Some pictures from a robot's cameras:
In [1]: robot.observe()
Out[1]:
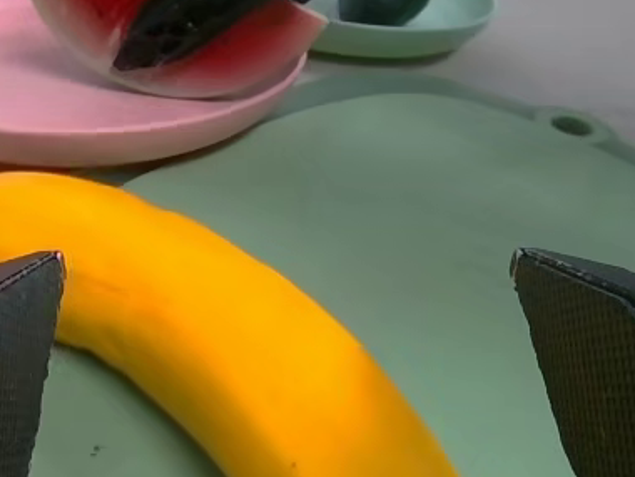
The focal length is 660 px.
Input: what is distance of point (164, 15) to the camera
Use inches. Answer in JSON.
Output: {"value_in": 8.1}
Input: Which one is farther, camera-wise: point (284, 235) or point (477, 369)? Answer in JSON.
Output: {"value": "point (284, 235)"}
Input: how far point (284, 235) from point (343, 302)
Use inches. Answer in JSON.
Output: {"value_in": 1.5}
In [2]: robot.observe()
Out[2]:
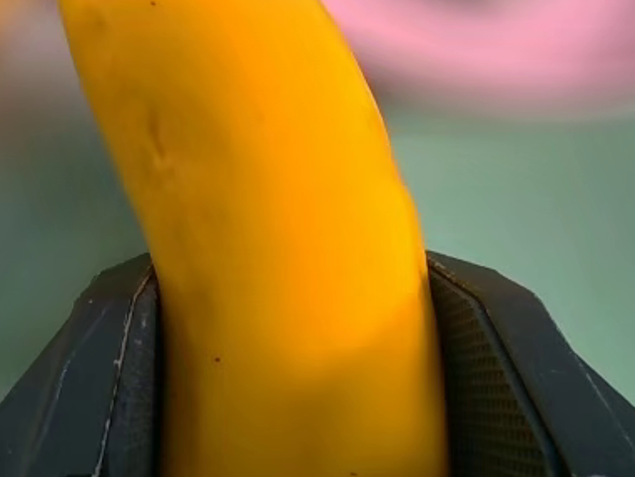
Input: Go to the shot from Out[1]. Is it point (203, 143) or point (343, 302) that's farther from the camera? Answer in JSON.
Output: {"value": "point (203, 143)"}
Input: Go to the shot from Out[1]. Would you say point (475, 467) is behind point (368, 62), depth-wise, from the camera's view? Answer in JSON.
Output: {"value": false}
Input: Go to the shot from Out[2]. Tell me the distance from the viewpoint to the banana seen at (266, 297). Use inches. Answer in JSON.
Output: {"value_in": 2.9}
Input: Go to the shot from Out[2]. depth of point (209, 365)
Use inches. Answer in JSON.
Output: {"value_in": 3.0}
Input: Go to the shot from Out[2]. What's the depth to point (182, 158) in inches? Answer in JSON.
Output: {"value_in": 3.2}
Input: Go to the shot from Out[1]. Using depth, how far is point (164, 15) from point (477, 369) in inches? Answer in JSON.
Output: {"value_in": 6.2}
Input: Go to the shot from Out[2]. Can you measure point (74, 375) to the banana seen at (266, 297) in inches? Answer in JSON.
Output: {"value_in": 0.9}
